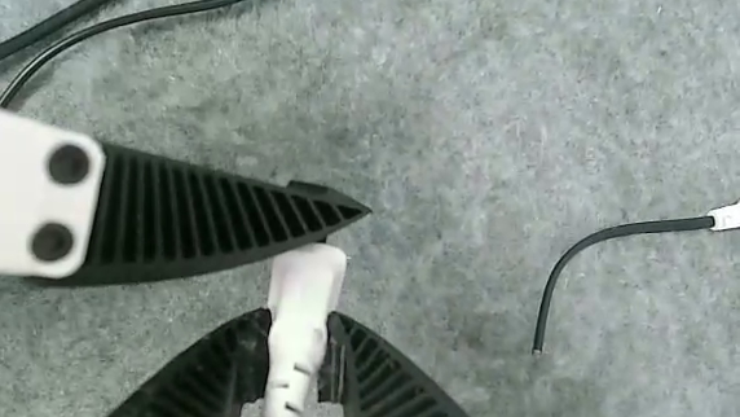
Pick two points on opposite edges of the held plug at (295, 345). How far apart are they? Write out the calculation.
Physical span ≈ 1.2 cm
Edges: (268, 341), (325, 350)
Apparent span = sqrt((325 - 268)^2 + (350 - 341)^2) = 58 px
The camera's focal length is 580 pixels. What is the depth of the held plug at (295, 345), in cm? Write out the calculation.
Distance from the camera = focal length * physical span / apparent span = 580 * 1.2 / 58 = 12.0 cm
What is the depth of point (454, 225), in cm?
24.7
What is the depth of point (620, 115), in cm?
26.3
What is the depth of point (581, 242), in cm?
25.6
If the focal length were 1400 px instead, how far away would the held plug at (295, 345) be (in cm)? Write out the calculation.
Distance from the camera = focal length * physical span / apparent span = 1400 * 1.2 / 58 = 29.0 cm
